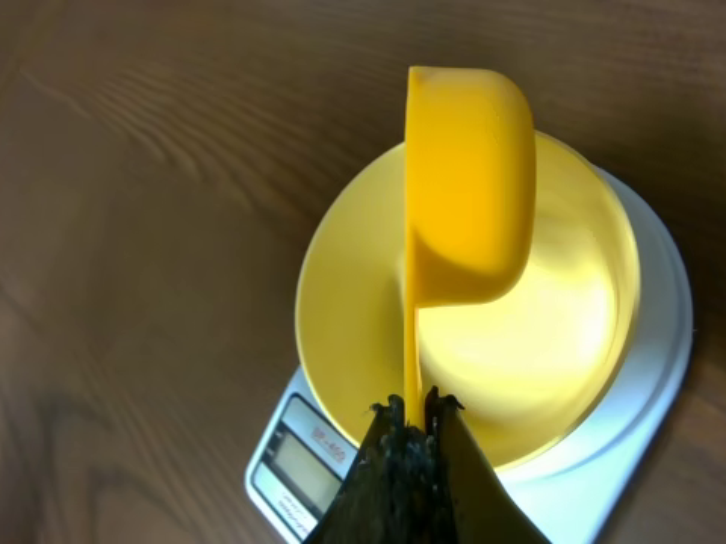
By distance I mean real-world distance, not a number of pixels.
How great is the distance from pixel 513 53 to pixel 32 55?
2.282 feet

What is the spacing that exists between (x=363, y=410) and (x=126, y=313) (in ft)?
0.921

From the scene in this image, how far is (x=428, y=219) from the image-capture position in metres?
0.104

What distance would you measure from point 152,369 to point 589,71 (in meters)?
0.334

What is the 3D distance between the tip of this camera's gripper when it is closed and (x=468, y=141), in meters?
0.065

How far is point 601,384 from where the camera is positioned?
129mm

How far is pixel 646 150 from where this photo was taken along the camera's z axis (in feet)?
0.718

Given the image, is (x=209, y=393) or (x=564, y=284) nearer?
(x=564, y=284)

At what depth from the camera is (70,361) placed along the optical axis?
40.9cm

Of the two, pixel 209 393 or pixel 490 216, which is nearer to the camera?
pixel 490 216

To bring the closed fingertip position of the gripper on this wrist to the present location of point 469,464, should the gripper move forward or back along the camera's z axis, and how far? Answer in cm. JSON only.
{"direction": "back", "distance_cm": 2.5}

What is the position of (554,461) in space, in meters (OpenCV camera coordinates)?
(0.068, 0.068, 0.169)

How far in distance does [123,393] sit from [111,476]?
0.179 feet

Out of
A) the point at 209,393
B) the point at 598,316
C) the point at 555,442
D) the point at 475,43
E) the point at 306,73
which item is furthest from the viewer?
the point at 306,73

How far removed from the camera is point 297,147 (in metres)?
0.349

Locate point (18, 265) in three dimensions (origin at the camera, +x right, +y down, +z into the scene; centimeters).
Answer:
(-33.9, -0.7, 51.1)

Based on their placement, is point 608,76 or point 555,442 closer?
point 555,442

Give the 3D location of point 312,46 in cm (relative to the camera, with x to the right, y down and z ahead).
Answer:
(-3.8, -17.3, 37.8)

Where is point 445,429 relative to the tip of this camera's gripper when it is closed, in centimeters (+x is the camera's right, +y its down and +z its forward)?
(0.6, -0.8, -1.4)

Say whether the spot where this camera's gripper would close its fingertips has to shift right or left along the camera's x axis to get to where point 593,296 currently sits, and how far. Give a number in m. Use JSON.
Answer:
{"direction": "right", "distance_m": 0.074}

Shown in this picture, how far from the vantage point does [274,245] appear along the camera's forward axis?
0.329m

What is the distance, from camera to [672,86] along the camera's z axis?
0.221 meters

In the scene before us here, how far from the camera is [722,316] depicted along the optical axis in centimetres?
18.3

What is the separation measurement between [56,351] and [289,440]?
27.8cm

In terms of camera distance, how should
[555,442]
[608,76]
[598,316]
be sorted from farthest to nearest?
[608,76], [598,316], [555,442]

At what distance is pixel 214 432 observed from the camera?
30.5 cm

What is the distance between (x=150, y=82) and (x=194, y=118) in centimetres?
10.6
